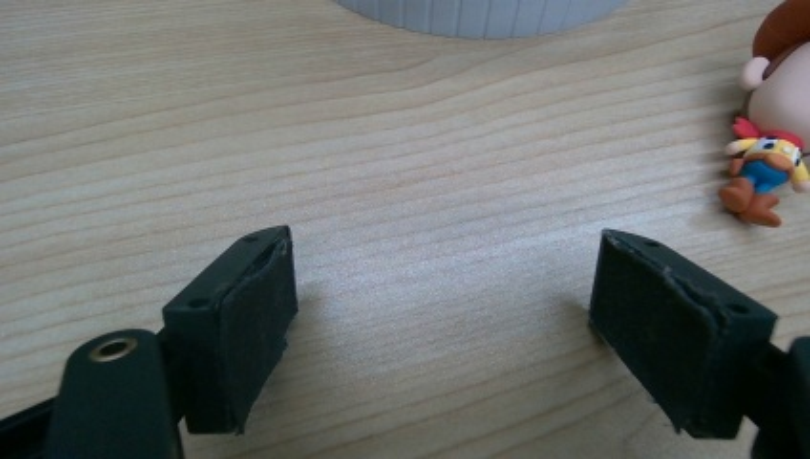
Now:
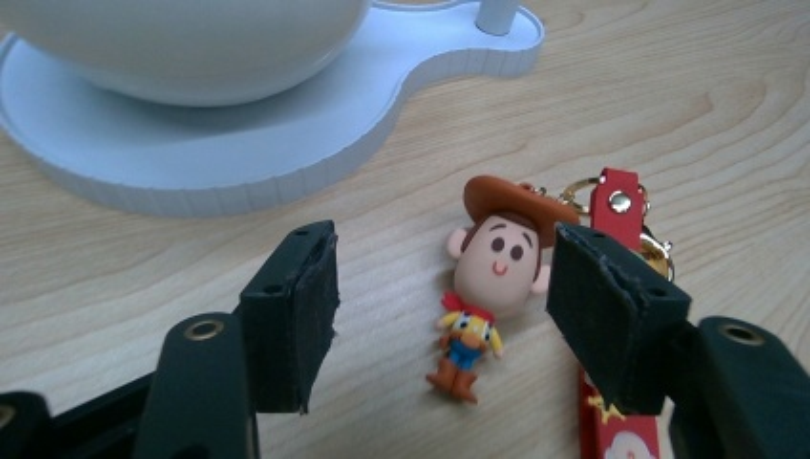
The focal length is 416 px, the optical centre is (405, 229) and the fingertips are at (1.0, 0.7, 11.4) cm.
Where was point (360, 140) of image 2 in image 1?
out of view
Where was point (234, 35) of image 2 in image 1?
out of view
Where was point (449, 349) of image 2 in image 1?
[743, 172]
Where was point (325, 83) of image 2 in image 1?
out of view
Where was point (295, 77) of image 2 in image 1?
out of view
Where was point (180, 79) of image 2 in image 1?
out of view
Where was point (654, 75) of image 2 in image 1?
out of view
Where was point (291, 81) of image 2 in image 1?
out of view
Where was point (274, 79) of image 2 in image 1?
out of view
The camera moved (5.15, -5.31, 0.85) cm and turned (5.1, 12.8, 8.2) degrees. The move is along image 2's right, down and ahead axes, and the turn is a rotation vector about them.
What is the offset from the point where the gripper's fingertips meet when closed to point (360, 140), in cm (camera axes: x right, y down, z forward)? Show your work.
In image 1: out of view, so can't triangulate
Depth by eye ≈ 16.7 cm
Right of the camera = (x − centre x) × depth / focal length = (360 − 405) × 16.7 / 416 = -1.8 cm
Down from the camera = (y − centre y) × depth / focal length = (140 − 229) × 16.7 / 416 = -3.6 cm
From the fingertips = (right, down, depth) − fingertips = (-1.8, -3.6, 16.7) − (1.0, 0.7, 11.4) = (-2.8, -4.3, 5.3) cm
Between the fingers? no
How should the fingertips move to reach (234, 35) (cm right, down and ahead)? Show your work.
In image 1: out of view, so can't triangulate
Depth by eye ≈ 12.0 cm
Right of the camera = (x − centre x) × depth / focal length = (234 − 405) × 12.0 / 416 = -4.9 cm
Down from the camera = (y − centre y) × depth / focal length = (35 − 229) × 12.0 / 416 = -5.6 cm
From the fingertips = (right, down, depth) − fingertips = (-4.9, -5.6, 12.0) − (1.0, 0.7, 11.4) = (-5.9, -6.3, 0.6) cm
Between the fingers? no
